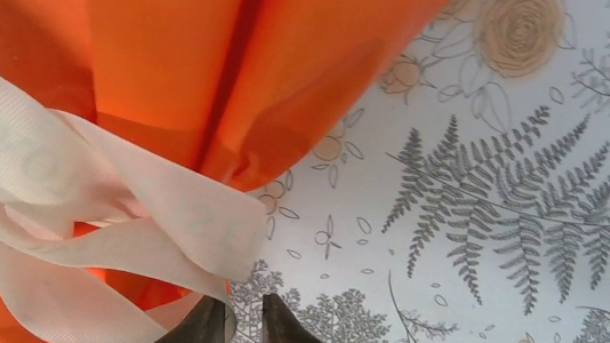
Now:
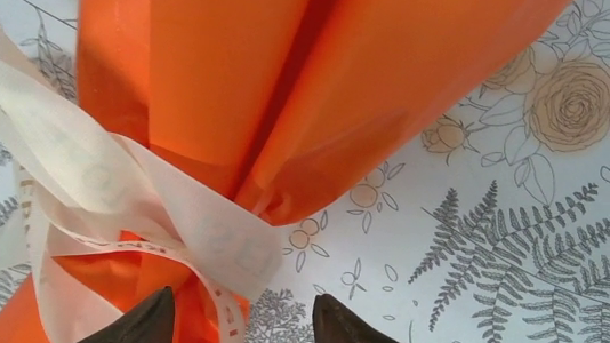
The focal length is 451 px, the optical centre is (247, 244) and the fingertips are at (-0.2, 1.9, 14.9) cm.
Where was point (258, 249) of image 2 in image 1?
[242, 227]
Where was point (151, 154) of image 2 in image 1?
[101, 131]
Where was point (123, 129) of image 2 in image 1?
[59, 103]
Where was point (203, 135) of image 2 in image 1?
[159, 97]
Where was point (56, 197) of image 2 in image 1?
out of view
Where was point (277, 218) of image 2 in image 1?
[246, 184]
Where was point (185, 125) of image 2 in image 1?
[137, 84]
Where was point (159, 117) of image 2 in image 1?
[105, 80]
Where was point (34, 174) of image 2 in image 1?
out of view
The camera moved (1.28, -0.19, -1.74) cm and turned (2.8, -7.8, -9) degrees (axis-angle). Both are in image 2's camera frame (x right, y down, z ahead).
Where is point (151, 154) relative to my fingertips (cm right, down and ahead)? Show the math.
In image 1: (101, 131)
Lens distortion: small
Corrected for the turn = (101, 131) rotated by (-2.8, 7.8, 9) degrees = (184, 141)
Parallax in x = 184 − 151 = 33 px
Pixels from centre = 184 − 247 = -63 px
Depth = (focal length × move right − pixels from centre × move ahead) ÷ parallax = (451 × 1.28 − (-63) × (-1.74)) ÷ 33 = (577.28 − 109.62) ÷ 33 = 467.66 ÷ 33 = 14.2 cm
Right of the camera = (x − centre x) × depth ÷ focal length = (151 − 247) × 14.2 ÷ 451 = -3.0 cm
Down from the camera = (y − centre y) × depth ÷ focal length = (154 − 244) × 14.2 ÷ 451 = -2.8 cm
Offset = (right, down, depth) − fingertips = (-3.0, -2.8, 14.2) − (-0.2, 1.9, 14.9) = (-2.8, -4.7, -0.7) cm
Between the fingers? no
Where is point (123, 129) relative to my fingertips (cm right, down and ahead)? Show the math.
In image 1: (59, 103)
Lens distortion: small
Corrected for the turn = (59, 103) rotated by (-2.8, 7.8, 9) degrees = (150, 111)
Parallax in x = 150 − 123 = 27 px
Pixels from centre = 150 − 247 = -97 px
Depth = (focal length × move right − pixels from centre × move ahead) ÷ parallax = (451 × 1.28 − (-97) × (-1.74)) ÷ 27 = (577.28 − 168.78) ÷ 27 = 408.5 ÷ 27 = 15.1 cm
Right of the camera = (x − centre x) × depth ÷ focal length = (123 − 247) × 15.1 ÷ 451 = -4.2 cm
Down from the camera = (y − centre y) × depth ÷ focal length = (129 − 244) × 15.1 ÷ 451 = -3.9 cm
Offset = (right, down, depth) − fingertips = (-4.2, -3.9, 15.1) − (-0.2, 1.9, 14.9) = (-4.0, -5.8, 0.2) cm
Between the fingers? no
